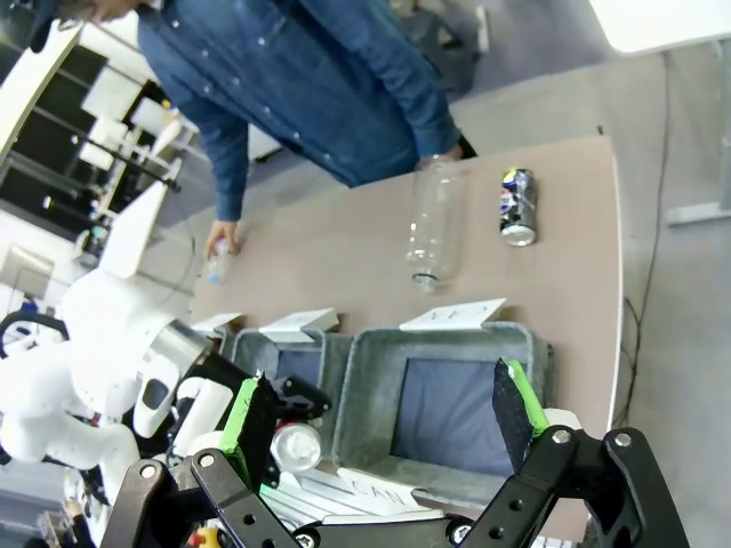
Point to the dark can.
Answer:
(516, 206)

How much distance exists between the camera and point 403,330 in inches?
23.17

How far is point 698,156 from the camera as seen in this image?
1136 millimetres

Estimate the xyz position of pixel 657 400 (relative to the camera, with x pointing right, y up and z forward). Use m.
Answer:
(0.895, -0.366, 1.025)

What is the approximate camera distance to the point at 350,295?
2.693 ft

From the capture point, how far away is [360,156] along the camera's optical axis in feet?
3.016

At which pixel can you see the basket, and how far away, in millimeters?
(368, 383), 645 millimeters

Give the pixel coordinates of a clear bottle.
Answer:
(433, 223)

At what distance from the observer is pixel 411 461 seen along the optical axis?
1.942 feet

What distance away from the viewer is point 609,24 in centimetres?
60.5

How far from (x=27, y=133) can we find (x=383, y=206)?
633.9cm

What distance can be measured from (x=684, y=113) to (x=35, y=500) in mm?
5655

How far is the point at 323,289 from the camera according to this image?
0.875 meters

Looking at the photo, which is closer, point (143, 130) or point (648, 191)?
point (648, 191)

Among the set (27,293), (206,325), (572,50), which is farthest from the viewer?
(27,293)

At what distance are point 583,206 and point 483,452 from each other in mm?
387

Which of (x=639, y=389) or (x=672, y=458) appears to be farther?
(x=639, y=389)

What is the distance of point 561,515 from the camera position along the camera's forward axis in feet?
1.412

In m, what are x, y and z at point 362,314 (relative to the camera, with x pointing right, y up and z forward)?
(-0.007, -0.062, 0.779)

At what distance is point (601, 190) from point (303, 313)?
593mm
